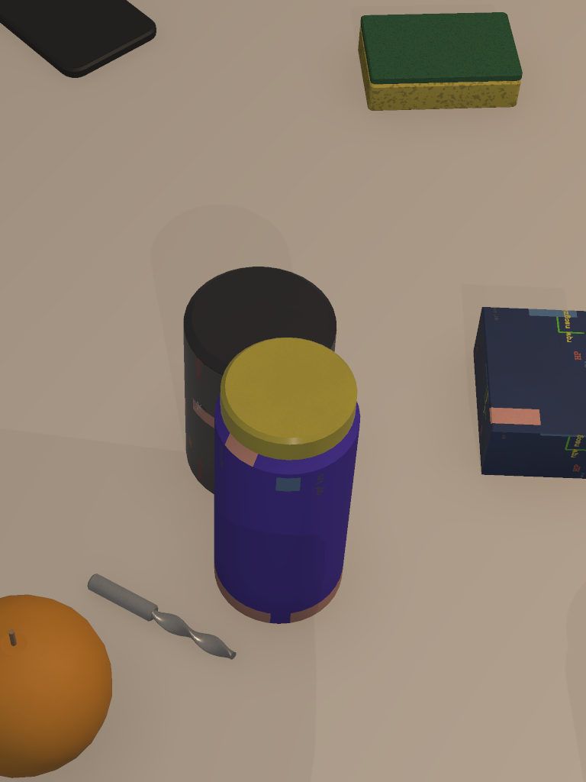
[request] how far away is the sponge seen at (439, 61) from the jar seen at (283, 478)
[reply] 42.3 cm
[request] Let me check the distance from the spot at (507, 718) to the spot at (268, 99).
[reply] 45.2 cm
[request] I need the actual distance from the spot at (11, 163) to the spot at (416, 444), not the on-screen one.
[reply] 31.8 cm
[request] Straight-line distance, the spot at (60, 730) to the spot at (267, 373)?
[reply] 17.8 cm
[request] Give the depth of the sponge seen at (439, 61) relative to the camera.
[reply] 101.7 cm
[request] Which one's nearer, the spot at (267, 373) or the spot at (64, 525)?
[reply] the spot at (267, 373)
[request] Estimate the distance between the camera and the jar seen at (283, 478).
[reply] 68.8 cm
